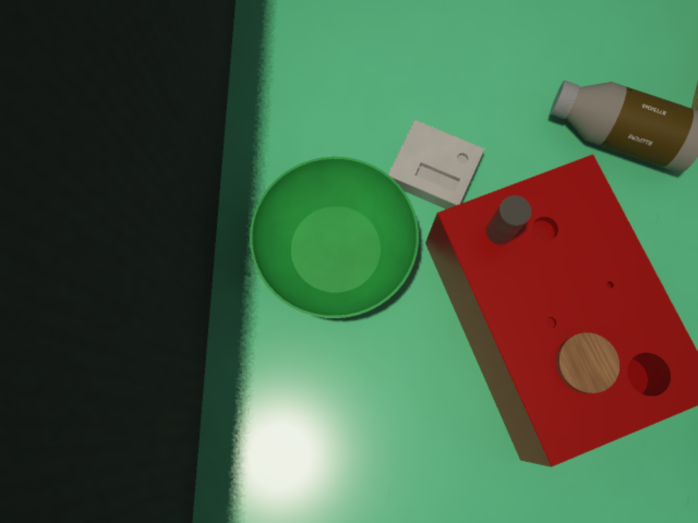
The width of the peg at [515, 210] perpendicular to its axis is 21 mm.
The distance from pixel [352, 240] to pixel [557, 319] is 181 mm.
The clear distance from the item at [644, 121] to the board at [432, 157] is 66 mm.
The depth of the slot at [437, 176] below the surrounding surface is 7 mm.
